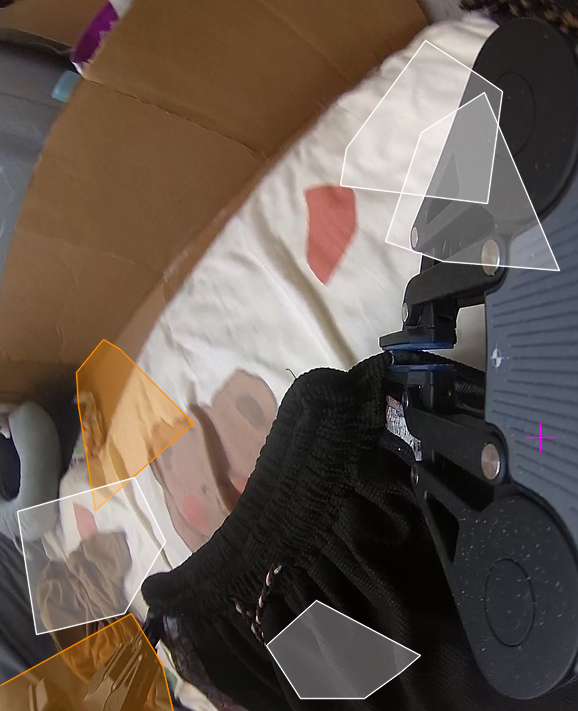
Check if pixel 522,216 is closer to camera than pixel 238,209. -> Yes
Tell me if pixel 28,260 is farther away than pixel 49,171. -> Yes
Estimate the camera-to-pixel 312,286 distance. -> 9.8 inches
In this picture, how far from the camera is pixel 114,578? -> 15.2 inches
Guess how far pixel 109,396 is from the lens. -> 20.9 inches
